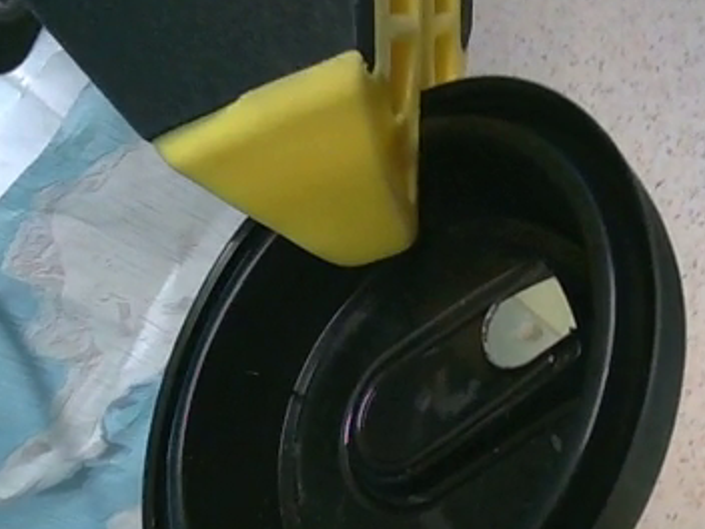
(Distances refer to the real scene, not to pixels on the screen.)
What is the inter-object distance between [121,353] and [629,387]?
0.173 m

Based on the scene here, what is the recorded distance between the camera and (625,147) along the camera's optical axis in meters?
0.434

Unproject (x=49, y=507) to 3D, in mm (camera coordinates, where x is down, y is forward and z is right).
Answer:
(78, 253, -96)

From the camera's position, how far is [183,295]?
22.4 cm

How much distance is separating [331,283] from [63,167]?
88mm

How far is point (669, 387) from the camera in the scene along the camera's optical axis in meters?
0.086

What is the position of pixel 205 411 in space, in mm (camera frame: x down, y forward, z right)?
(25, 131, -24)

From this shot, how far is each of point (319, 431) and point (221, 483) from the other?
18mm

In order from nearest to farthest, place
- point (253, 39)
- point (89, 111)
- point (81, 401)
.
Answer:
point (253, 39), point (89, 111), point (81, 401)

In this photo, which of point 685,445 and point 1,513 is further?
point 685,445

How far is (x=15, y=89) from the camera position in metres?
0.314

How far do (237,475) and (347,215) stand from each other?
46 mm

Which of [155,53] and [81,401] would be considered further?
[81,401]

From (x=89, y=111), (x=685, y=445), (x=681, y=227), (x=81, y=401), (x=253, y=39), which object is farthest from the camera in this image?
(x=681, y=227)

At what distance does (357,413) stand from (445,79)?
2.31 inches

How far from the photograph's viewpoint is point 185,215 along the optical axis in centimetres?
21.1

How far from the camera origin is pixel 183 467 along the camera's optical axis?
0.409 ft

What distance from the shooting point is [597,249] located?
0.091 m

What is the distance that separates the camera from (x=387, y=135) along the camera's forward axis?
111 millimetres

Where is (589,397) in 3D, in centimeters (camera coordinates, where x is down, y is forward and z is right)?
(1.5, 8.3, 2.6)

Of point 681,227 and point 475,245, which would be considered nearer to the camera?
point 475,245

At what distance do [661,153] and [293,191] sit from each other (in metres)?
0.346

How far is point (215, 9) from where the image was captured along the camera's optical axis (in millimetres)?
106
